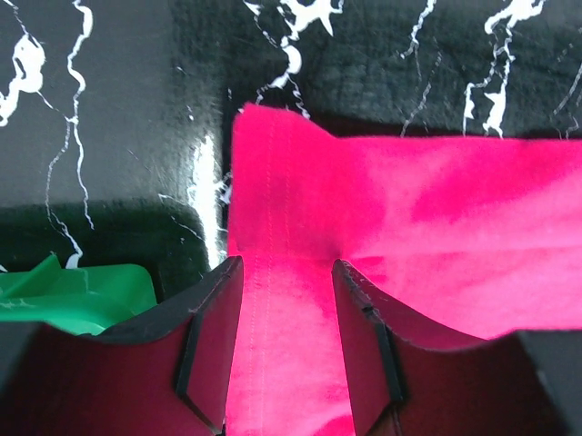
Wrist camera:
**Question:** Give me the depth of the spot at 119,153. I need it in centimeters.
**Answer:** 15.1

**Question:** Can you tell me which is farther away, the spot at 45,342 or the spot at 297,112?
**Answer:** spot at 297,112

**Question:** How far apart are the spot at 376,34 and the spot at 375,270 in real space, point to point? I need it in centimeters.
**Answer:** 10.5

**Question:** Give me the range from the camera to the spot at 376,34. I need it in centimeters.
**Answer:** 14.0

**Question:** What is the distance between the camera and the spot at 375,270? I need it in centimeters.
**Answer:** 17.5

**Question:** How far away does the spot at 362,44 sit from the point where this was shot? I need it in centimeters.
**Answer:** 14.1

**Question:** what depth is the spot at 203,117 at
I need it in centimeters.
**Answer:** 14.8

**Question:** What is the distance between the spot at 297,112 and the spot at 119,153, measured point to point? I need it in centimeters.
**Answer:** 7.8

